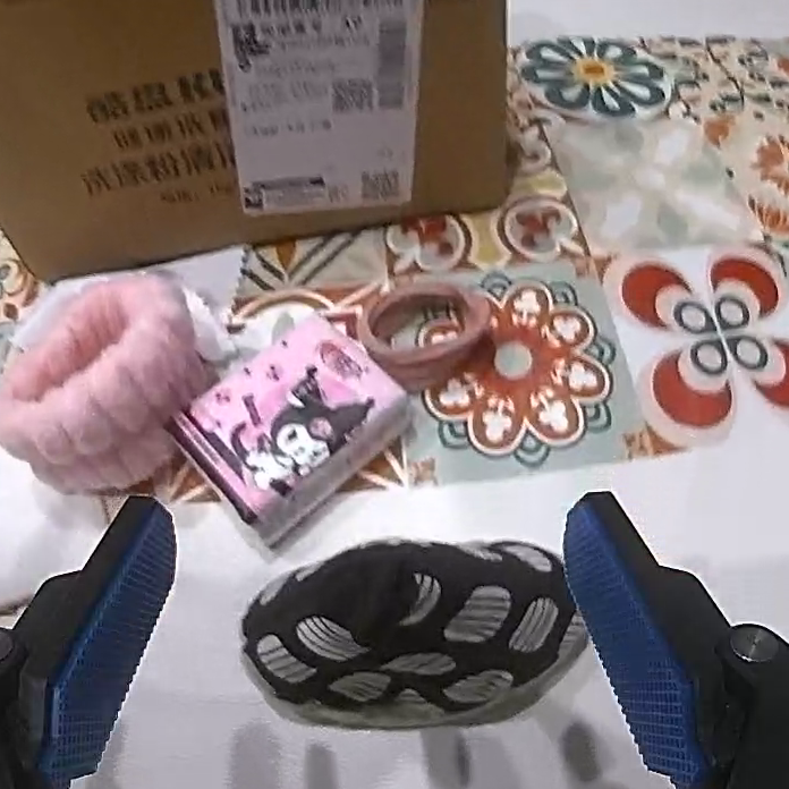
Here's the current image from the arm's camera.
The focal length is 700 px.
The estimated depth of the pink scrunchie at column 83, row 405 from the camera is 216 mm.
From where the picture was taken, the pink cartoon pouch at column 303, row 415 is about 238 mm away.
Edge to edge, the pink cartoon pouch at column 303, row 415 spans 71 mm.
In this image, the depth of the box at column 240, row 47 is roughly 242 mm.
